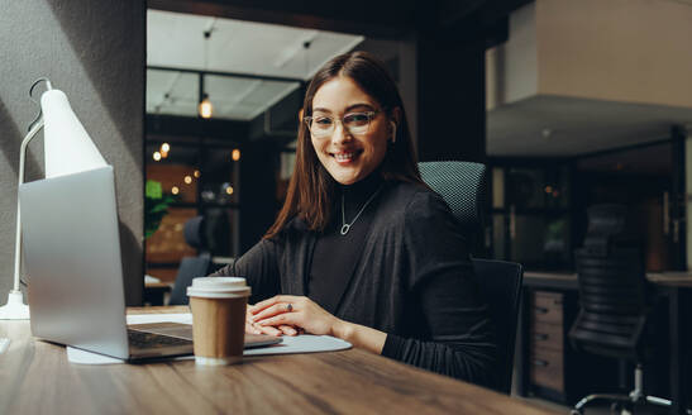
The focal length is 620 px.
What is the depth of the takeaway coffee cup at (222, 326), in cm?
75.4
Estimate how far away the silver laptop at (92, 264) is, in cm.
83.0
